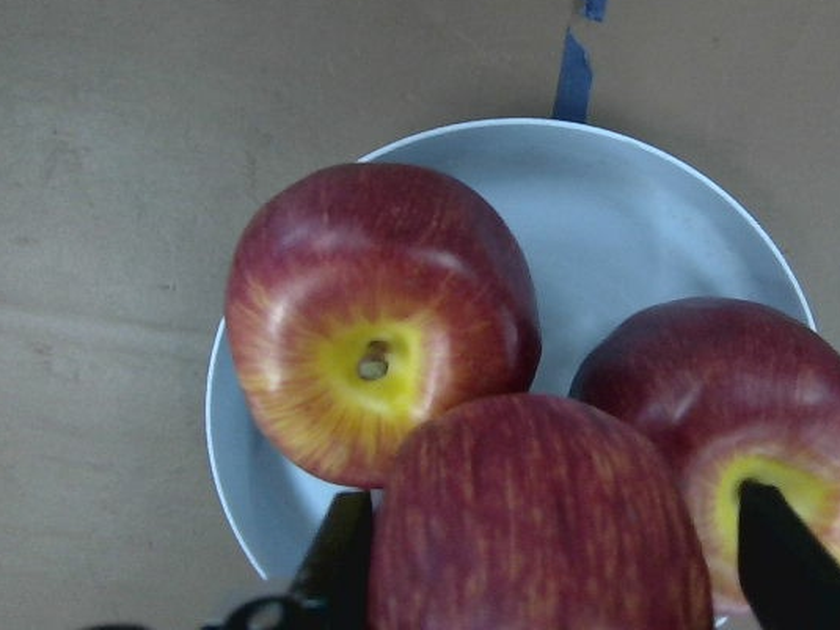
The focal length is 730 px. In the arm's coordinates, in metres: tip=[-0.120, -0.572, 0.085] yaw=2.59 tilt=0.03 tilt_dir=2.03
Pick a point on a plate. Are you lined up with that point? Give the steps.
Plate: pixel (624, 230)
Where the gripper would land: (531, 402)
Offset right in the image ~ 0.027 m
Offset up in the image ~ 0.057 m
Image right, in the arm's axes = (cos(yaw), sin(yaw)) = (cos(2.59), sin(2.59)) = (-0.852, 0.524)
Image up, in the arm's axes = (-sin(yaw), cos(yaw)) = (-0.524, -0.852)
Move = offset right * image right + offset up * image up = 0.027 * (-0.852, 0.524) + 0.057 * (-0.524, -0.852) = (-0.053, -0.034) m
Target = tip + move = (-0.120, -0.572) + (-0.053, -0.034) = (-0.173, -0.606) m
Distance to move = sqrt((-0.053)**2 + (-0.034)**2) = 0.063 m
Lined up (within 0.02 m)? 0.063 >= 0.02, so no
